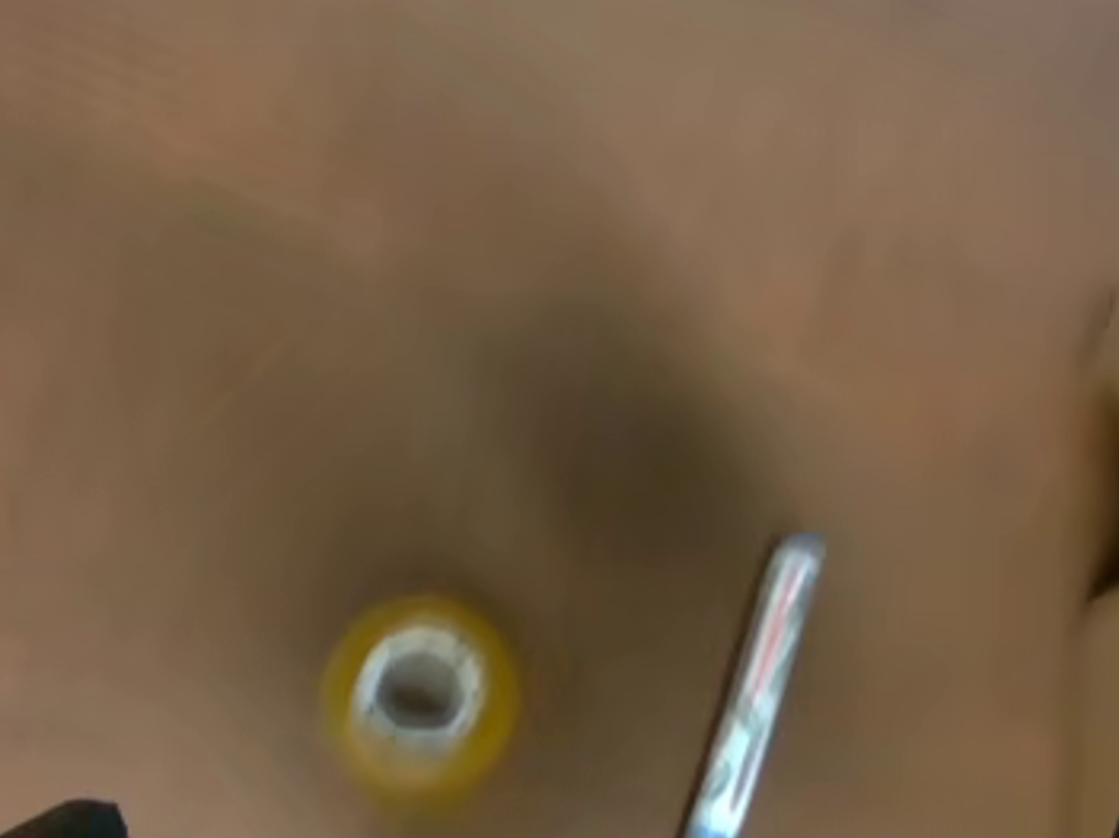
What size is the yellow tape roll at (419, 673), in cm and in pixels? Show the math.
Real size ≈ 6.1 cm
Edges: (420, 597), (420, 798)
Apparent size = 798 − 597 = 201 px
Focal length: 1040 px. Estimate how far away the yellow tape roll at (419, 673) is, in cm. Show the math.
Distance from the camera = focal length × real size ÷ apparent size = 1040 × 6.1 ÷ 201 = 31.6 cm
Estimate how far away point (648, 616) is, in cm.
33.7
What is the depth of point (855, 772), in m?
0.330
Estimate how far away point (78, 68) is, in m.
0.377
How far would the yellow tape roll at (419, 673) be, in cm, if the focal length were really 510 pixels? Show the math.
Distance from the camera = focal length × real size ÷ apparent size = 510 × 6.1 ÷ 201 = 15.5 cm
